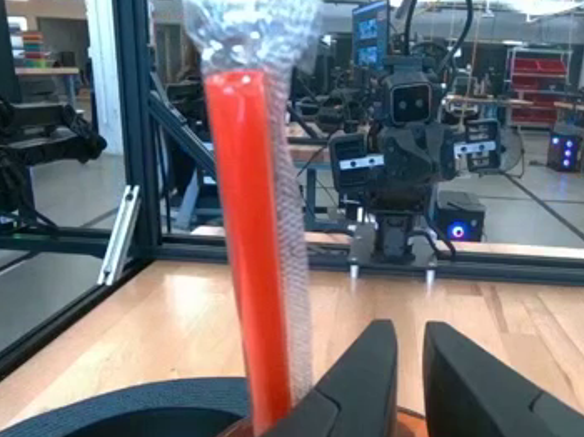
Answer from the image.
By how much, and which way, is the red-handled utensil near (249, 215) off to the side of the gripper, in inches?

left 1

